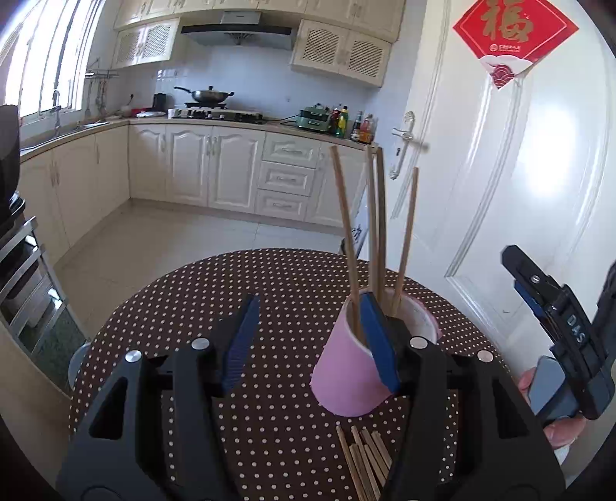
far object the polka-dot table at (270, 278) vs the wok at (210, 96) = wok
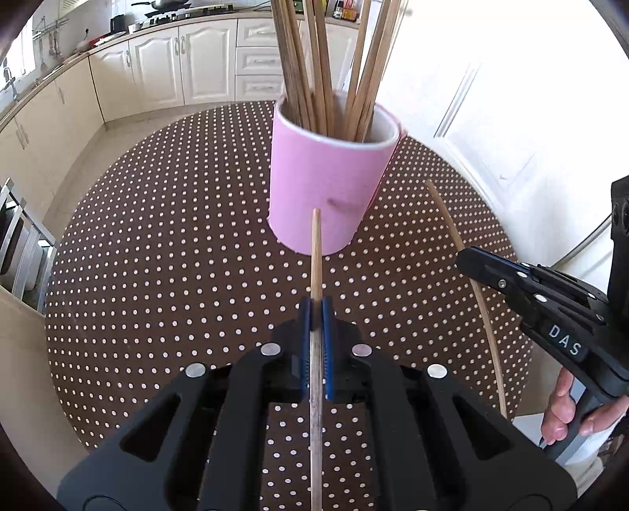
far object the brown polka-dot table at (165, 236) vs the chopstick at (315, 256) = brown polka-dot table
